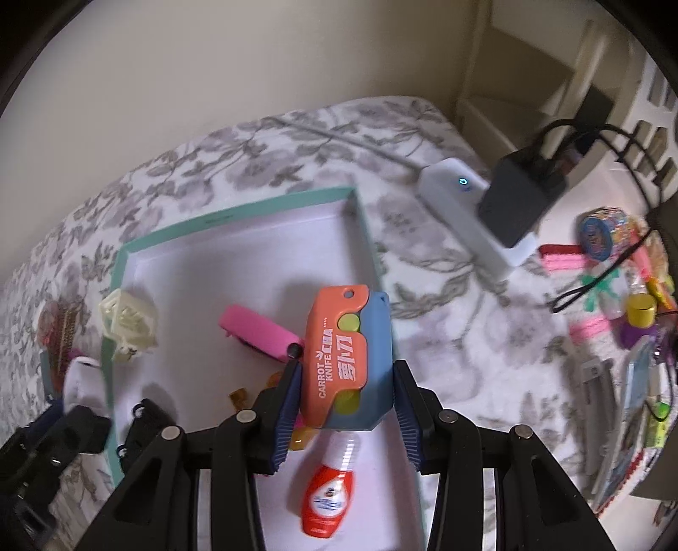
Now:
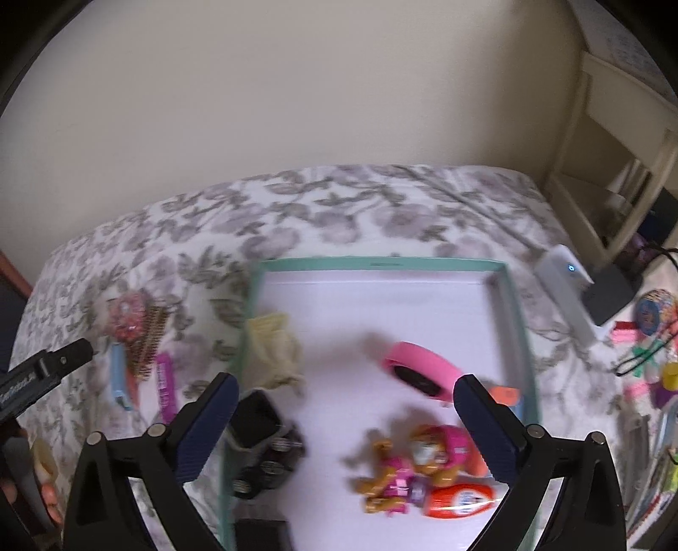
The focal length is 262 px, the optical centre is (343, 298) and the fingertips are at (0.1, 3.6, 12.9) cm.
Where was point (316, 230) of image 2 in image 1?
[176, 203]
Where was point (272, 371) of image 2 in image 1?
[118, 344]
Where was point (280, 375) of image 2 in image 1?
[122, 347]
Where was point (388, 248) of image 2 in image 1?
[236, 202]
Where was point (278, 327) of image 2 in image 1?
[115, 303]
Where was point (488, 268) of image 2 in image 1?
[338, 197]
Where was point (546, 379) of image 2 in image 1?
[434, 322]
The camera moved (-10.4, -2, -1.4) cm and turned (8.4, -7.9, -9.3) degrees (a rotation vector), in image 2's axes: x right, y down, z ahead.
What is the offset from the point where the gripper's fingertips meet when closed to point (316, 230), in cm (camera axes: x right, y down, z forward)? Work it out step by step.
In image 1: (176, 203)
Lens distortion: too large to triangulate
Estimated depth ≈ 28.6 cm
Right of the camera ≈ -3.0 cm
Down from the camera ≈ -7.7 cm
Offset = (right, down, depth) - fingertips = (-3.0, -7.7, 28.6) - (0.1, 3.6, 12.9) = (-3.1, -11.3, 15.7) cm
Would the fingertips close on that exact spot? no
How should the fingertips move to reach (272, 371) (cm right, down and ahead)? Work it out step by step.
In image 1: (118, 344)
Lens distortion: too large to triangulate
Estimated depth ≈ 17.0 cm
Right of the camera ≈ -4.9 cm
Down from the camera ≈ 4.9 cm
Offset = (right, down, depth) - fingertips = (-4.9, 4.9, 17.0) - (0.1, 3.6, 12.9) = (-5.0, 1.3, 4.1) cm
Would the fingertips close on that exact spot? no
